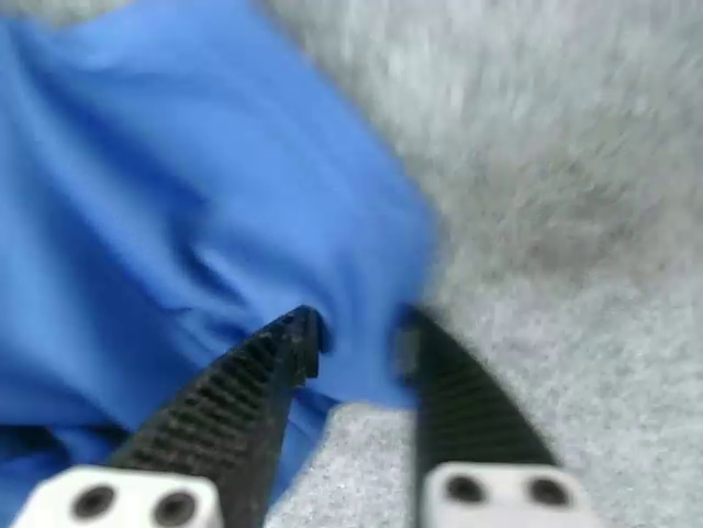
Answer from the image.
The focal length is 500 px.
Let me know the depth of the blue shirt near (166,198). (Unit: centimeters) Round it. 12cm
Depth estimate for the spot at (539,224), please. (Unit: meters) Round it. 0.12m
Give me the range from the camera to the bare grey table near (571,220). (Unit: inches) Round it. 5in
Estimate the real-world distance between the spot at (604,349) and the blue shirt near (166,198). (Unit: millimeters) 127mm
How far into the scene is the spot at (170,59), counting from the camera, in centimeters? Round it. 10cm
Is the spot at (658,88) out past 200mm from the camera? no
